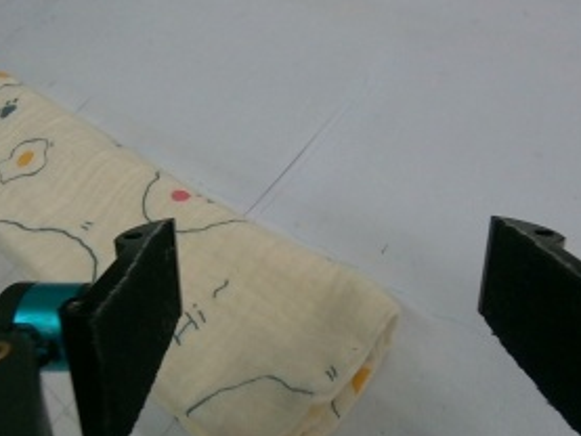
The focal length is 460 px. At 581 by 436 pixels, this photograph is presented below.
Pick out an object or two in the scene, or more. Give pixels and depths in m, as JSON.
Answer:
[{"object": "cloth", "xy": [242, 304], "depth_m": 0.150}]

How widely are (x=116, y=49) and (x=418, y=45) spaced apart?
0.189 m

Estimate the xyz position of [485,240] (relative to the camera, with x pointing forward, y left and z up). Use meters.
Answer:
(0.172, -0.073, -0.008)

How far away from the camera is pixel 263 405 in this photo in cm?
12.3

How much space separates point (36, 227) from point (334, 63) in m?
0.166

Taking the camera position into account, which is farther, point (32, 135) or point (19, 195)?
point (32, 135)

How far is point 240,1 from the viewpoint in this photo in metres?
0.294

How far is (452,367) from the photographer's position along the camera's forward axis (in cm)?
14.9

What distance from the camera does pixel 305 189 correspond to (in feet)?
0.664

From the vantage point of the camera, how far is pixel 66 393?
16.9 centimetres

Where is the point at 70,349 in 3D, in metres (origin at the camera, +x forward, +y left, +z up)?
(0.065, 0.032, -0.019)

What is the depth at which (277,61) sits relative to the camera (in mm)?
255

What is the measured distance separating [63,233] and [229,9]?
0.605 ft

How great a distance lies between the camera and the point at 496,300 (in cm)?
9.9

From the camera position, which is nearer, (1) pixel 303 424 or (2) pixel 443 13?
(1) pixel 303 424

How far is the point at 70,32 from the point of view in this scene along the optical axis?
32.3 cm

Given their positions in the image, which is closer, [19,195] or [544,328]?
[544,328]

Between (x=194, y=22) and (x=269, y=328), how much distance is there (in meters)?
0.226
